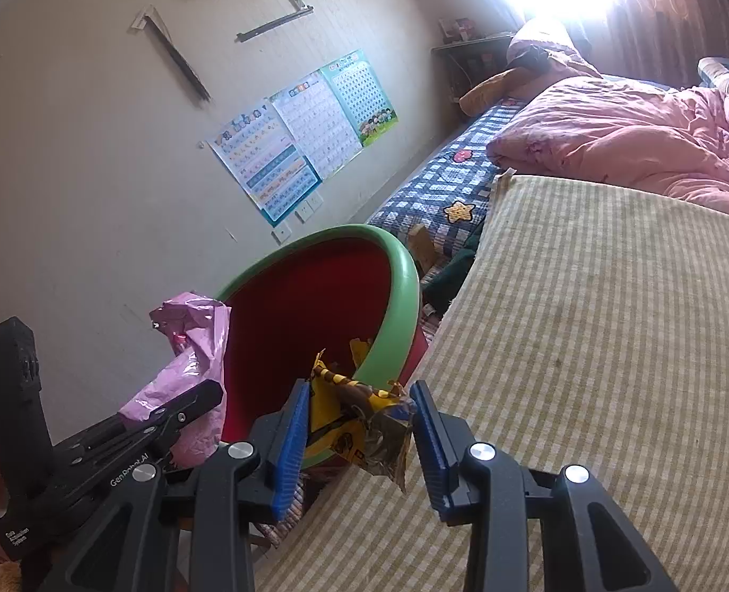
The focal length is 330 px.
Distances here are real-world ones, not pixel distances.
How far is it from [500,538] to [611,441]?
0.160 metres

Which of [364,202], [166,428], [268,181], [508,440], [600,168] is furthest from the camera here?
[364,202]

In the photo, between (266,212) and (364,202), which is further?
(364,202)

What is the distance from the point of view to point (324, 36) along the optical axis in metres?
1.470

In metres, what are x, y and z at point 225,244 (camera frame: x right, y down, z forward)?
(-0.672, -0.253, 1.468)

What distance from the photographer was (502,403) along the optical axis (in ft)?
0.628

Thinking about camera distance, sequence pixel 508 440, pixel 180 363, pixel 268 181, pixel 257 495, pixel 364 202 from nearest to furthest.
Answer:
pixel 257 495, pixel 508 440, pixel 180 363, pixel 268 181, pixel 364 202

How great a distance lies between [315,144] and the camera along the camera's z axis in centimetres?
166.6

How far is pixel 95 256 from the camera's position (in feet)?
3.382

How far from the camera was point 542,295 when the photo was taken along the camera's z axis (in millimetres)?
229

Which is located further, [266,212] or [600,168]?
[266,212]

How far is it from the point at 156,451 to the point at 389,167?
2199mm

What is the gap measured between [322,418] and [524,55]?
181.9cm

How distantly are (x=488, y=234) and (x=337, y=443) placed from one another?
259mm

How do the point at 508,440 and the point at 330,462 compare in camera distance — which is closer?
the point at 508,440

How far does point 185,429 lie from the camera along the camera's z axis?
16.9cm

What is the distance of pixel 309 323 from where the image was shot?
405 mm

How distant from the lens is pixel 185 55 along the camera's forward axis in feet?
3.376

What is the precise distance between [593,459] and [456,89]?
299.5 centimetres

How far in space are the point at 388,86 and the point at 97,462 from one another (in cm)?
236.4

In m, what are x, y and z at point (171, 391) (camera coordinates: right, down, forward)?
(-0.127, 0.061, 0.181)

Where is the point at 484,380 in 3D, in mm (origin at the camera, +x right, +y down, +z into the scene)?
(82, 57, 208)

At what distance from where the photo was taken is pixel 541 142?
2.450 ft
